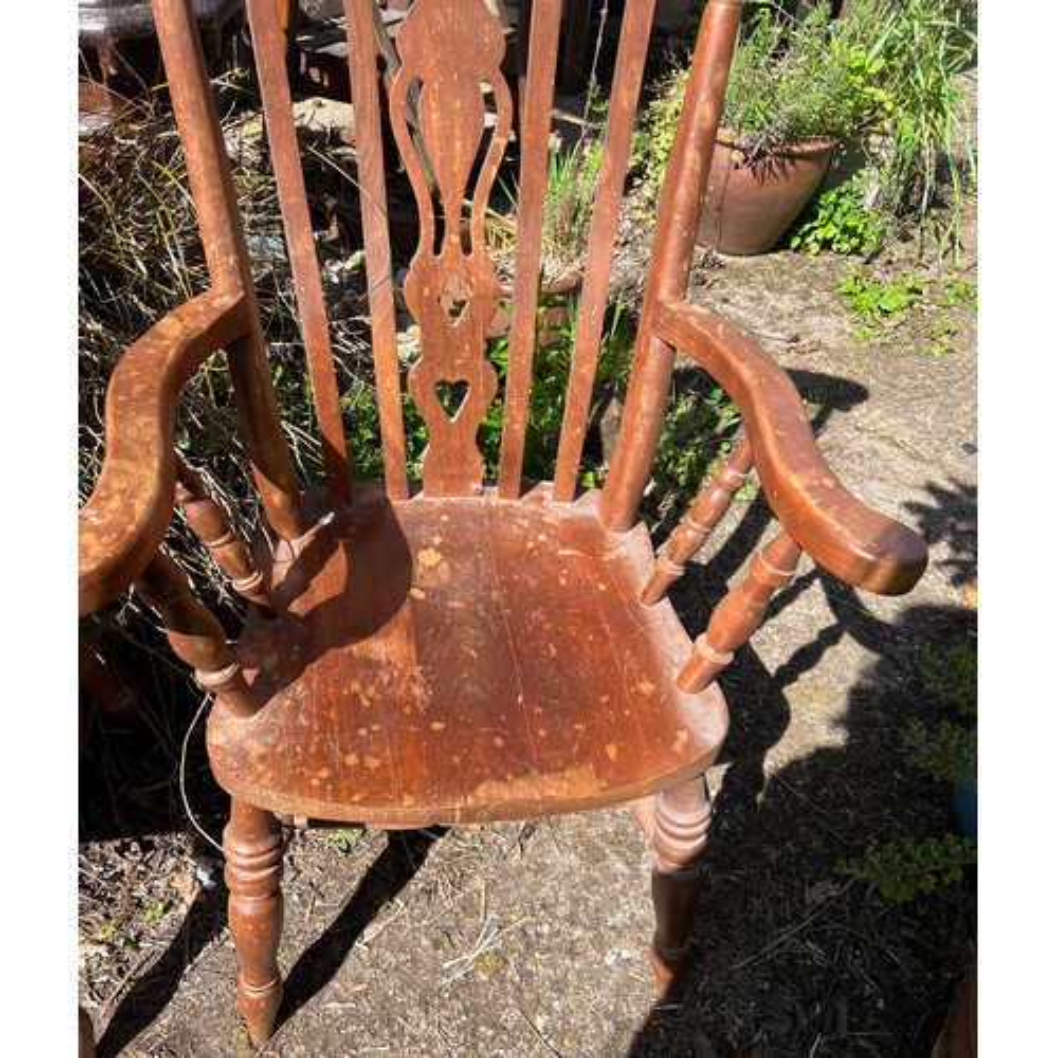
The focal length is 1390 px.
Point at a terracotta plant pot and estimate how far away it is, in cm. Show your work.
Position in the image: (758, 193)
Endpoints: (697, 242), (834, 140)
Apparent span = √((834 − 697)² + (242 − 140)²) = 171 px
True span ≈ 29.0 cm
Depth = focal length × true span / apparent span = 1390 × 29.0 / 171 = 235.7 cm
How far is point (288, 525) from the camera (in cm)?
115.0
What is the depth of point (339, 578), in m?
1.127
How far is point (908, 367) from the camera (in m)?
2.177
